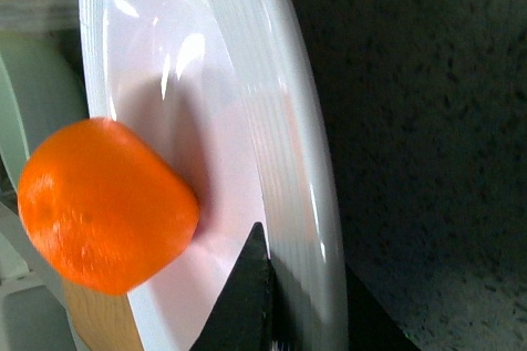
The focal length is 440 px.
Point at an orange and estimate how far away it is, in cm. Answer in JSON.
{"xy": [109, 214], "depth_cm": 15.0}
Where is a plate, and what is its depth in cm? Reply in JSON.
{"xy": [195, 58], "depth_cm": 16.3}
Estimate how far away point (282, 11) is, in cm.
6.1
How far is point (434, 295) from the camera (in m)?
0.127
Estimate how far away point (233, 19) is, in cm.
7.4
